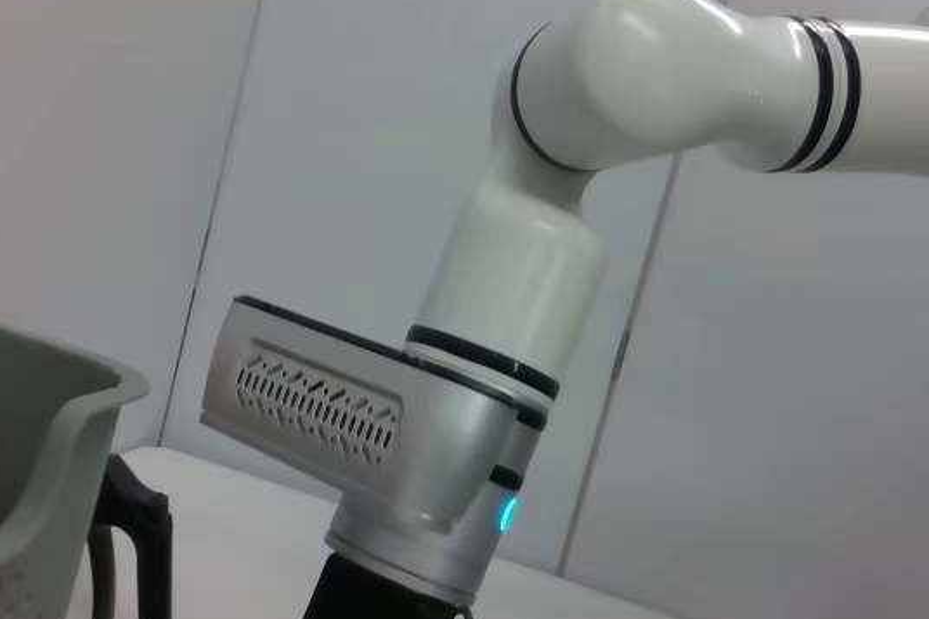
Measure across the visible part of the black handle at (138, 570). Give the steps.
True size ≈ 4.0 cm
Endpoints: (92, 570), (170, 571)
Size in pixels = sqrt((170 - 92)^2 + (571 - 570)^2) = 78 px
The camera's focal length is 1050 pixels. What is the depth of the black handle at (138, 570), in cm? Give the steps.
Depth = focal length * true size / size in pixels = 1050 * 4.0 / 78 = 53.8 cm
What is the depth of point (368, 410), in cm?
37.0
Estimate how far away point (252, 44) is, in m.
0.98
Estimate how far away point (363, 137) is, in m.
0.95
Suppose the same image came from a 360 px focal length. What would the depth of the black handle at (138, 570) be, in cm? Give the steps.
Depth = focal length * true size / size in pixels = 360 * 4.0 / 78 = 18.5 cm
